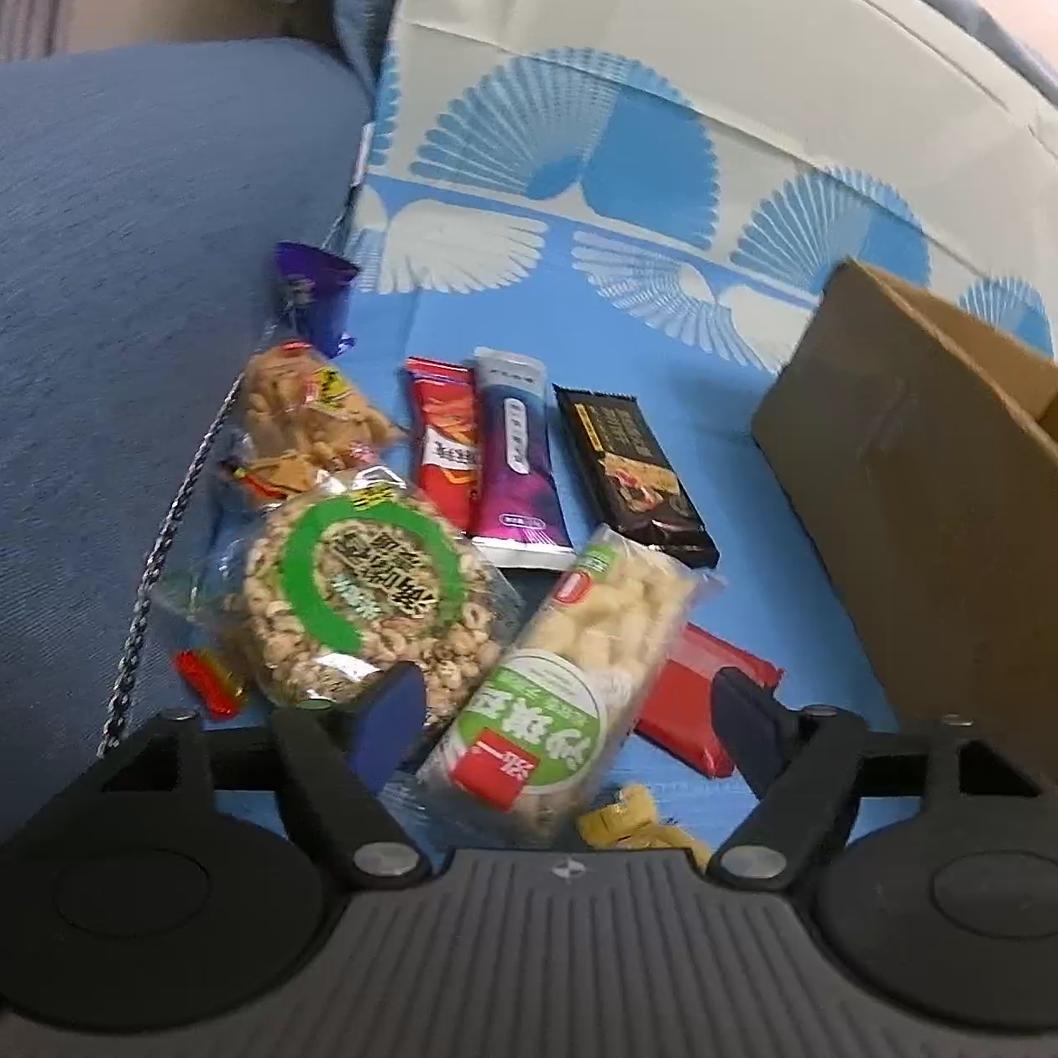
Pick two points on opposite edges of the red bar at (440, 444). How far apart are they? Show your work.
Physical size ~ 3.0 cm
Edge pixels: (413, 447), (479, 441)
Apparent size = sqrt((479 - 413)**2 + (447 - 441)**2) = 66 px
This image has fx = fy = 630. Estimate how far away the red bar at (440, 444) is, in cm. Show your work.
Depth = focal length * physical size / apparent size = 630 * 3.0 / 66 = 28.6 cm
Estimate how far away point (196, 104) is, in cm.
15.3
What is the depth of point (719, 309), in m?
0.528
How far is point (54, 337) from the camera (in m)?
0.085
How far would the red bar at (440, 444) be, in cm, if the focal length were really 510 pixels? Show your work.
Depth = focal length * physical size / apparent size = 510 * 3.0 / 66 = 23.2 cm
